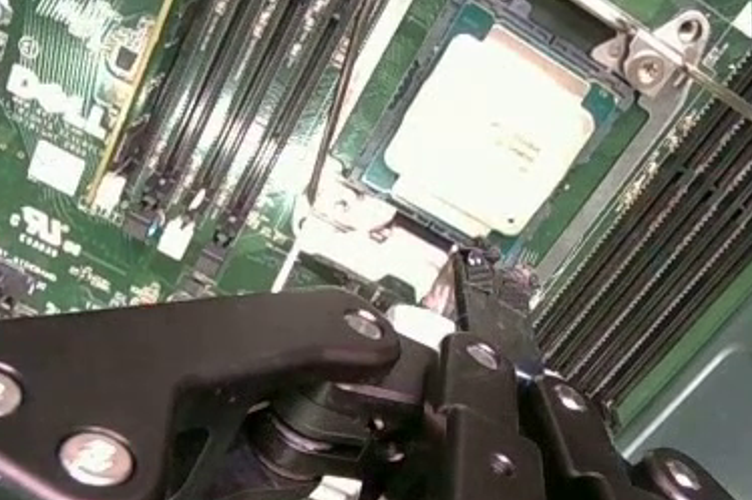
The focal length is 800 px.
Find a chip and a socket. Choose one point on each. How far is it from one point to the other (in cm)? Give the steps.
Chip: pixel (491, 131), depth ≈ 19.8 cm
Socket: pixel (427, 59), depth ≈ 19.3 cm
Gap across the image ≈ 2.3 cm
Depth gap = 19.8 − 19.3 = 0.5 cm
Straight-line distance = √(gap across the image² + depth gap²) = √(2.3² + 0.5²) = 2.4 cm
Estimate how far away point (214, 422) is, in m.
0.097
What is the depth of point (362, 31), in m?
0.193
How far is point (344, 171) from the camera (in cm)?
20.9
